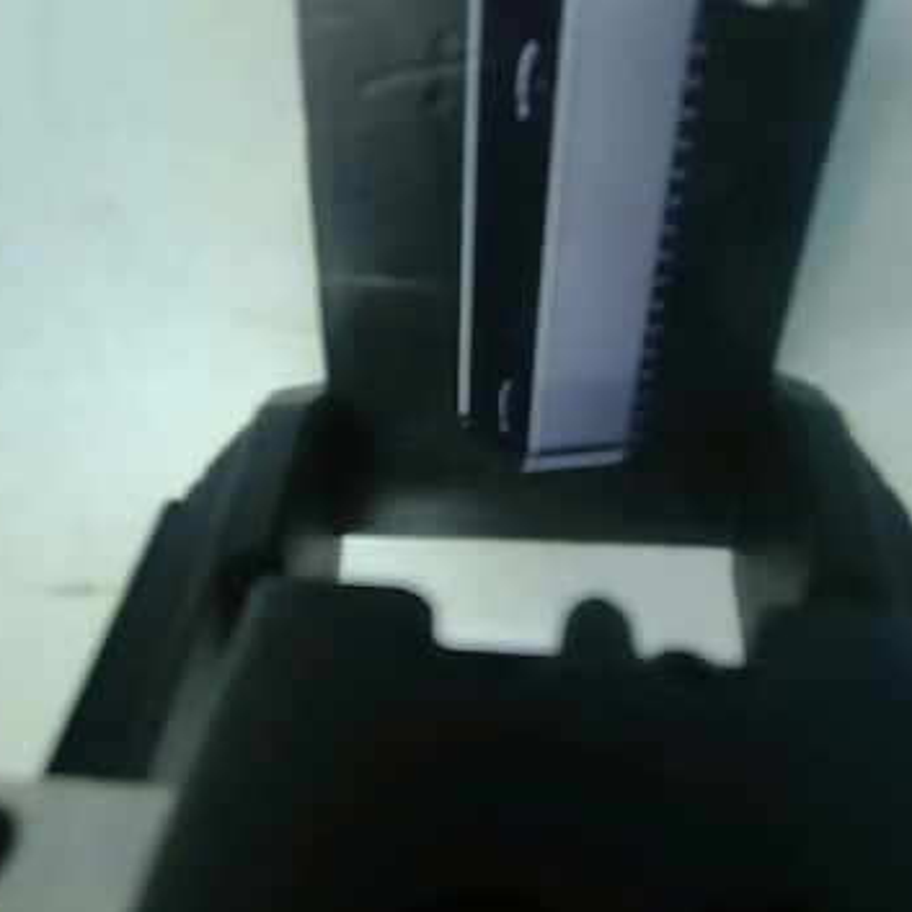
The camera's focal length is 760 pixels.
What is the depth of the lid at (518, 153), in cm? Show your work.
True size ≈ 5.4 cm
Edge pixels: (311, 153), (825, 153)
Size in pixels = 825 - 311 = 514 px
Distance = focal length × true size / size in pixels = 760 × 5.4 / 514 = 8.0 cm
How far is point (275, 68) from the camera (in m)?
0.092
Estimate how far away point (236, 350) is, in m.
0.109
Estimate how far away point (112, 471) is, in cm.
11.6
